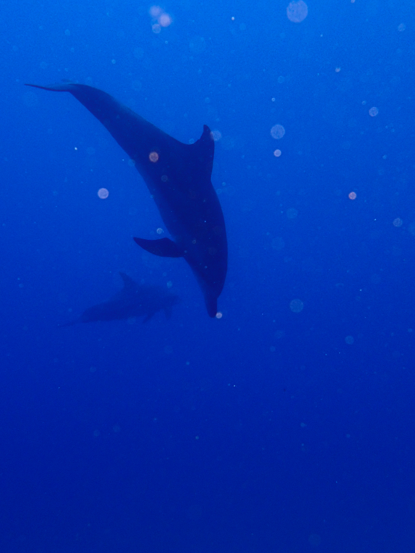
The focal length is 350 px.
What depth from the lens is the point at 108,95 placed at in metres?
4.29

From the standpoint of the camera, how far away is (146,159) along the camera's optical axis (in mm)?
4320

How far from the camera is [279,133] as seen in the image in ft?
62.5

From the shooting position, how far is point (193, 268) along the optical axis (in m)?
4.59

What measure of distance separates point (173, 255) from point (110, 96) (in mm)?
2129

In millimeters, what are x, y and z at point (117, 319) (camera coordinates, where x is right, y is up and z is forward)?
(-2615, -1262, 10180)

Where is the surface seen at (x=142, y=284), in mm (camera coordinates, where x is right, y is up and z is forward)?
(-2040, -259, 10977)

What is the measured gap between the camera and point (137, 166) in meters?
4.61

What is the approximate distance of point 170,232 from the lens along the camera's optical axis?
4.75 meters

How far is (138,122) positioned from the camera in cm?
423

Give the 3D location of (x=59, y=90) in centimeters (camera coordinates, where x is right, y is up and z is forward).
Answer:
(-182, 228, 429)

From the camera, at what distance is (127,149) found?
444 centimetres

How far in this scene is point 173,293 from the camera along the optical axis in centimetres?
1139

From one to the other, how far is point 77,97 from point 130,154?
0.92m
